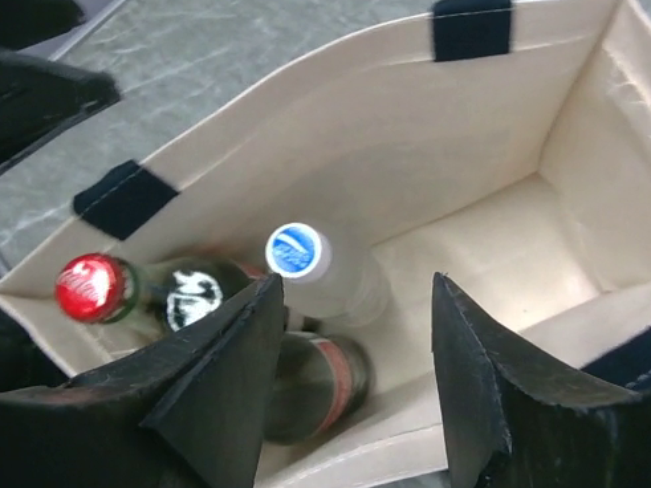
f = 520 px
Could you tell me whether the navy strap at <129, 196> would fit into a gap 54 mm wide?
yes

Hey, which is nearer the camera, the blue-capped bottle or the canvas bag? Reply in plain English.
The blue-capped bottle is closer to the camera.

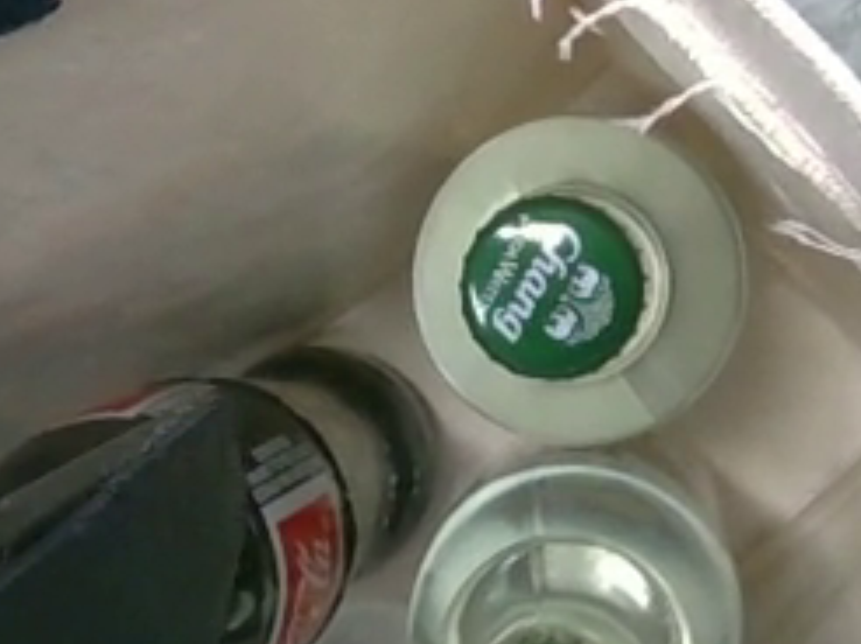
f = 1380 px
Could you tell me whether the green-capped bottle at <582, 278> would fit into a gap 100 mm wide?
yes

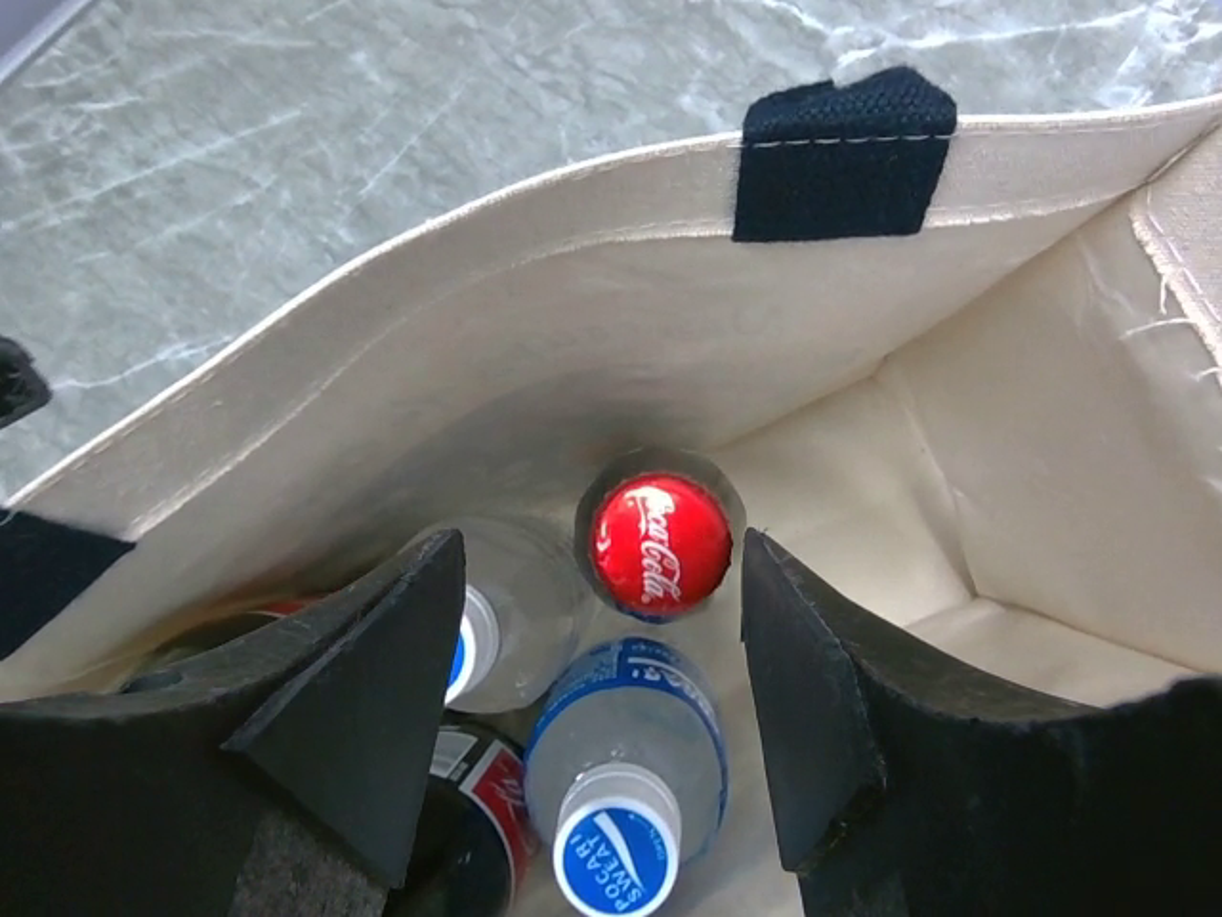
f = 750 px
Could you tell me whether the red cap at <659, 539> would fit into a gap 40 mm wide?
yes

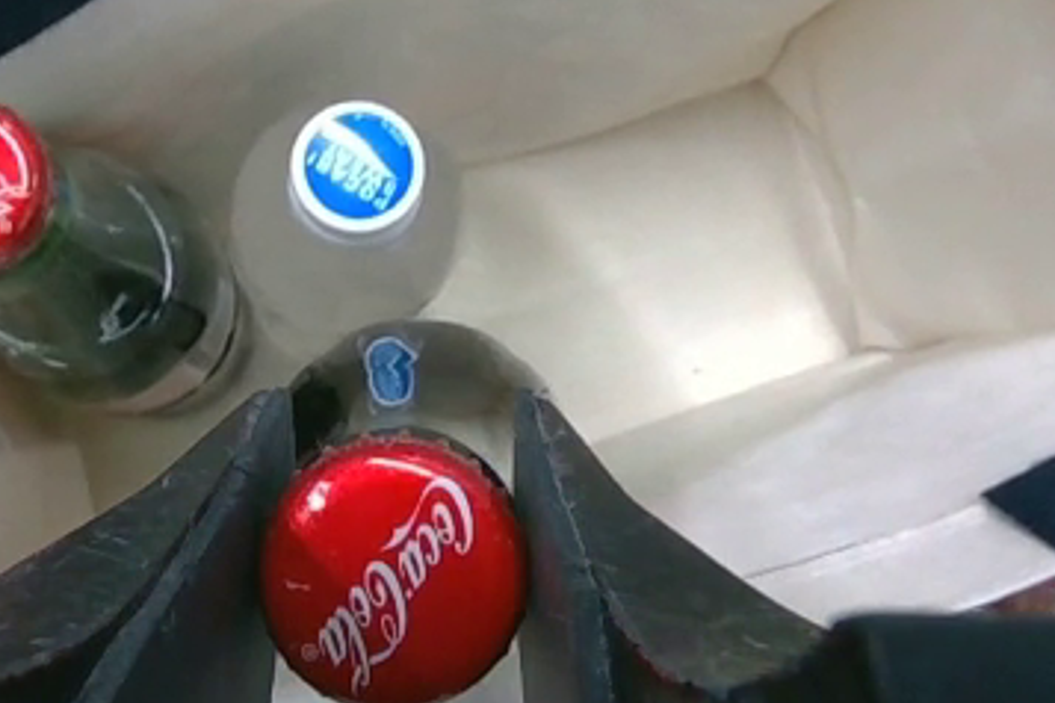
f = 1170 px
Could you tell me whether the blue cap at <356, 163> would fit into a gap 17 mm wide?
no

